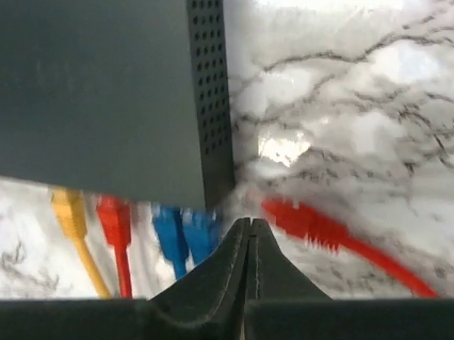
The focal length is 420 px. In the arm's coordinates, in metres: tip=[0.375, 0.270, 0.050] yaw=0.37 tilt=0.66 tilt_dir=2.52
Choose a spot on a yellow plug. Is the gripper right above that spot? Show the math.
Yellow plug: at (68, 206)
Spot straight below the gripper: (277, 203)
Error right in the image ≈ -0.102 m
Error up in the image ≈ -0.011 m
Image right, in the arm's axes = (cos(yaw), sin(yaw)) = (cos(0.37), sin(0.37)) = (0.932, 0.362)
Image up, in the arm's axes = (-sin(yaw), cos(yaw)) = (-0.362, 0.932)
Move = error right · image right + error up · image up = -0.102 · (0.932, 0.362) + (-0.011) · (-0.362, 0.932) = (-0.091, -0.047) m
New position = tip + move = (0.375, 0.270) + (-0.091, -0.047) = (0.284, 0.223) m
Length of the move = √((-0.091)² + (-0.047)²) = 0.102 m
Lined up (within 0.02 m)? 0.102 ≥ 0.02, so no
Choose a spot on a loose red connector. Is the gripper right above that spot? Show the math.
Loose red connector: at (297, 222)
Spot straight below the gripper: (277, 203)
Error right in the image ≈ 0.010 m
Error up in the image ≈ -0.004 m
Image right, in the arm's axes = (cos(yaw), sin(yaw)) = (cos(0.37), sin(0.37)) = (0.932, 0.362)
Image up, in the arm's axes = (-sin(yaw), cos(yaw)) = (-0.362, 0.932)
Move = error right · image right + error up · image up = 0.010 · (0.932, 0.362) + (-0.004) · (-0.362, 0.932) = (0.011, 0.000) m
New position = tip + move = (0.375, 0.270) + (0.011, 0.000) = (0.386, 0.270) m
Length of the move = √(0.011² + 0.000²) = 0.011 m
Lined up (within 0.02 m)? 0.011 < 0.02, so yes
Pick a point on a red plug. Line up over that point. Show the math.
Red plug: at (114, 220)
Spot straight below the gripper: (277, 203)
Error right in the image ≈ -0.075 m
Error up in the image ≈ -0.014 m
Image right, in the arm's axes = (cos(yaw), sin(yaw)) = (cos(0.37), sin(0.37)) = (0.932, 0.362)
Image up, in the arm's axes = (-sin(yaw), cos(yaw)) = (-0.362, 0.932)
Move = error right · image right + error up · image up = -0.075 · (0.932, 0.362) + (-0.014) · (-0.362, 0.932) = (-0.065, -0.040) m
New position = tip + move = (0.375, 0.270) + (-0.065, -0.040) = (0.310, 0.230) m
Length of the move = √((-0.065)² + (-0.040)²) = 0.076 m
Lined up before moving (within 0.02 m)? 0.076 ≥ 0.02, so no
